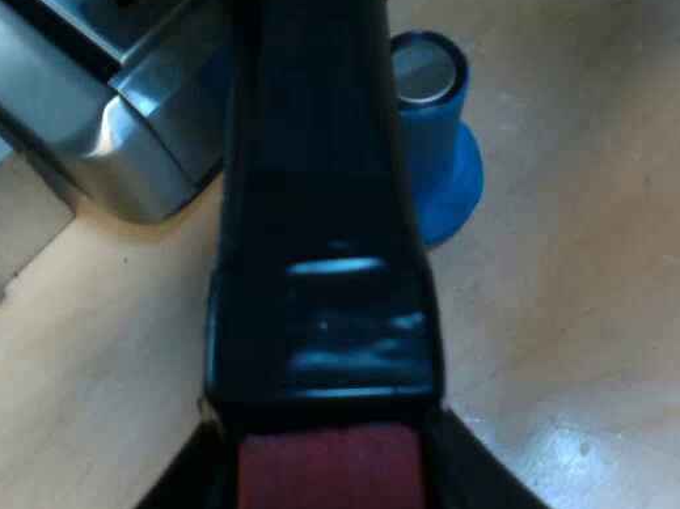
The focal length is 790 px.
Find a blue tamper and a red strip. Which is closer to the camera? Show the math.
Blue tamper: at (430, 66), depth ~ 20.3 cm
Red strip: at (330, 497), depth ~ 8.2 cm
Comparison: 8.2 < 20.3
Closer to the camera: red strip
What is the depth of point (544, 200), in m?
0.262
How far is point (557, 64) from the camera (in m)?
0.278
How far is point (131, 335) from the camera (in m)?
0.259
